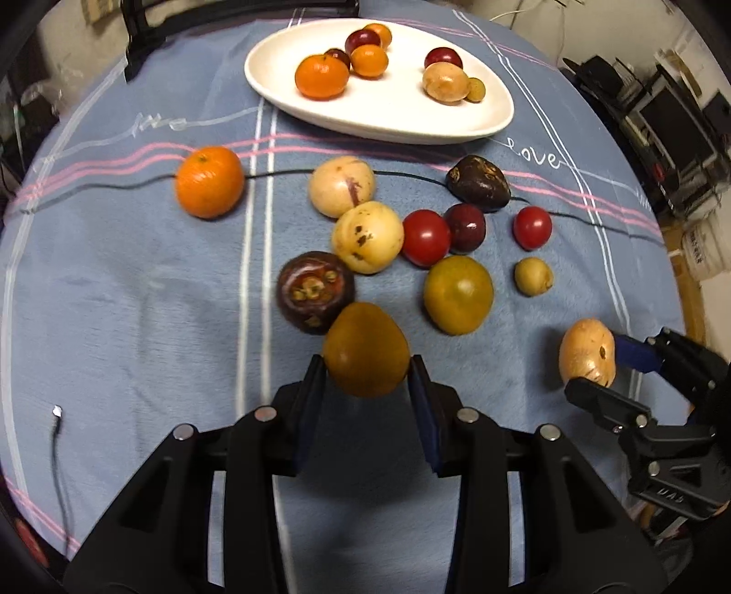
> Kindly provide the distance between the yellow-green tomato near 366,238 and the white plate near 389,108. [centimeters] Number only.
14.8
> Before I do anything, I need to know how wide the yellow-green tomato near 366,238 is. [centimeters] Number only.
3.6
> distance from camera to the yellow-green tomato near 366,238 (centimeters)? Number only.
13.3
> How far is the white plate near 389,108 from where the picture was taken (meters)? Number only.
0.202
